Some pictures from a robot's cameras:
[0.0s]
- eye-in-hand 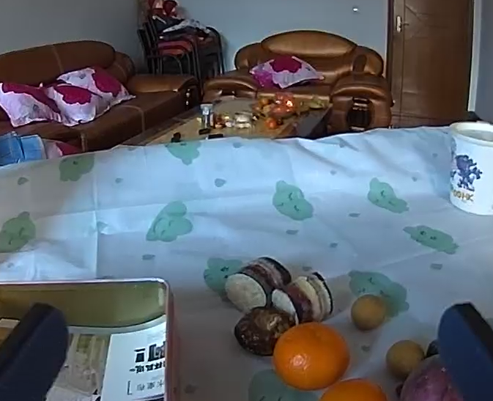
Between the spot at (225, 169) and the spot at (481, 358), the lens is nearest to the spot at (481, 358).
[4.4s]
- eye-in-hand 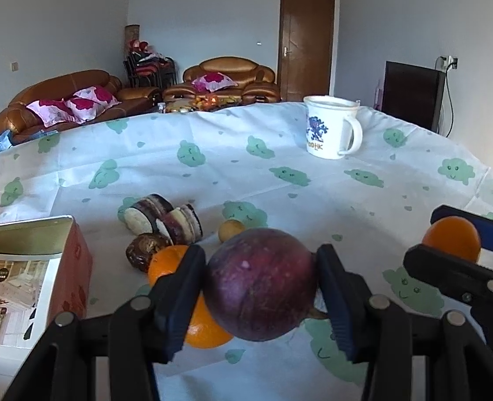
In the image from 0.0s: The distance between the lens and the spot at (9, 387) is 75 mm.
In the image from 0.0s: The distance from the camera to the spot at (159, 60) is 4079 mm.
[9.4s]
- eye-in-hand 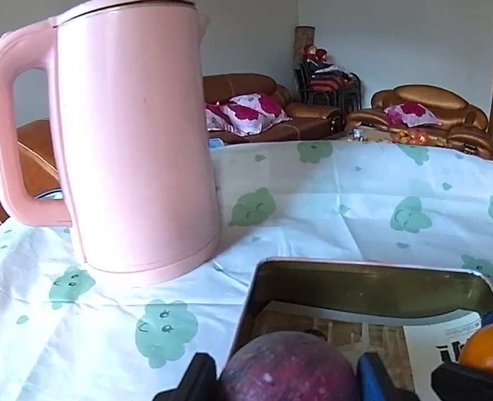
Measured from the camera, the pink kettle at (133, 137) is 238 mm away.
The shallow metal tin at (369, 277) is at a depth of 200 mm.
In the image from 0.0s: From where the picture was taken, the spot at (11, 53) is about 2635 mm away.
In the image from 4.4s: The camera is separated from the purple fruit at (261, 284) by 96 mm.
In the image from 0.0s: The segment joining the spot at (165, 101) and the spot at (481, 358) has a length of 3252 mm.
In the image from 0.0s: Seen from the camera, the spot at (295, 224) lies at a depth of 488 mm.
